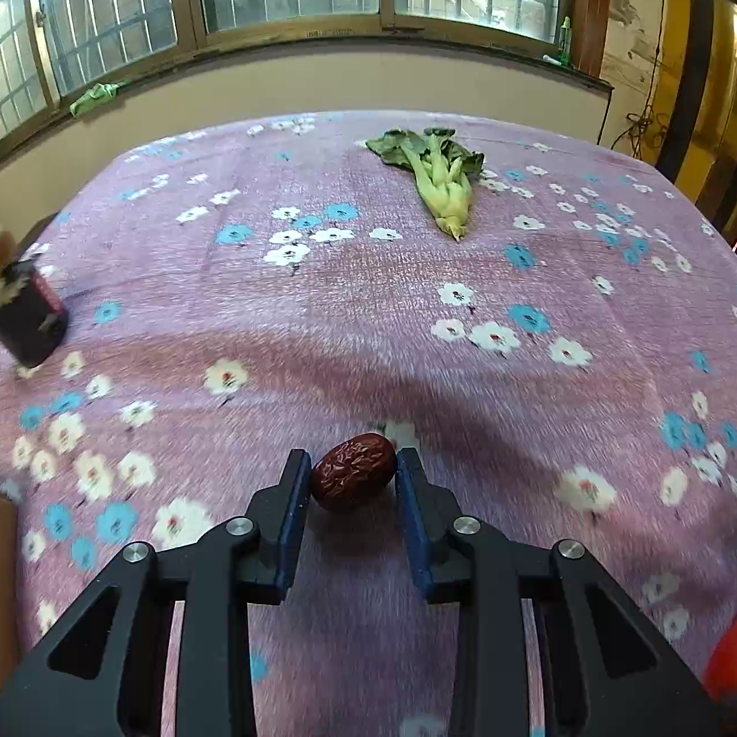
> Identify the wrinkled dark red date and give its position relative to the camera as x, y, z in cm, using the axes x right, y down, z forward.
(0.1, 3.3, 11.0)
